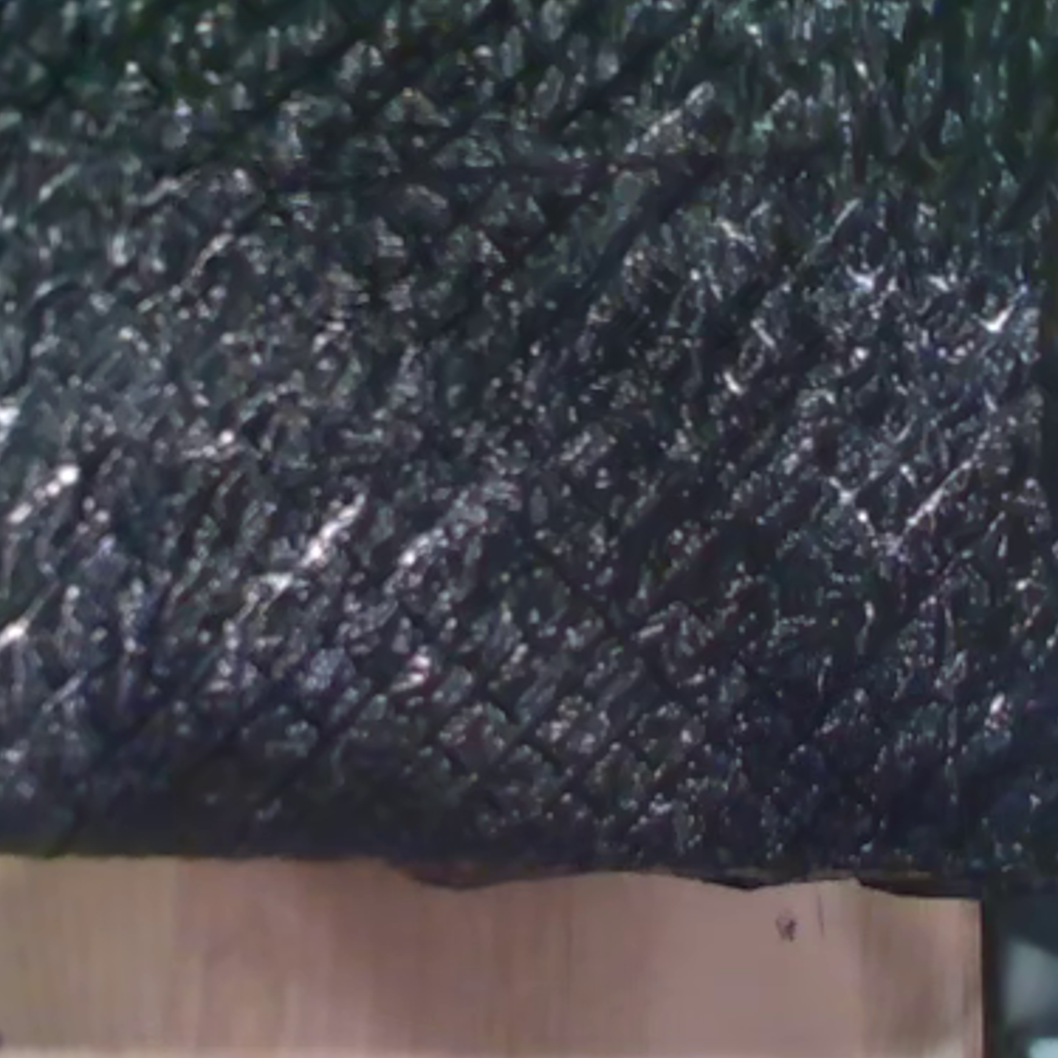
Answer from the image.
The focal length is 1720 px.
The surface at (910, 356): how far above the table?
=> Measured up from the table, the surface at (910, 356) is at 97 mm.
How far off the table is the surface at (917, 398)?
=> The surface at (917, 398) is 97 mm above the table.
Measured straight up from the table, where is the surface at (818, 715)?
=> Measured up from the table, the surface at (818, 715) is at 97 mm.
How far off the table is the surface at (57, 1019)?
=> Measured up from the table, the surface at (57, 1019) is at 0 mm.
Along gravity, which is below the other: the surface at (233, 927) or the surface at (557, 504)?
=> The one that's lower is the surface at (233, 927).
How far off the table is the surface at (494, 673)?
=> The surface at (494, 673) is 98 mm above the table.
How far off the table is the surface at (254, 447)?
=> The surface at (254, 447) is 98 mm above the table.
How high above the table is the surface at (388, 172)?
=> Relative to the table, the height of the surface at (388, 172) is 96 mm.
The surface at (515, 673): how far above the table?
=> Measured up from the table, the surface at (515, 673) is at 98 mm.
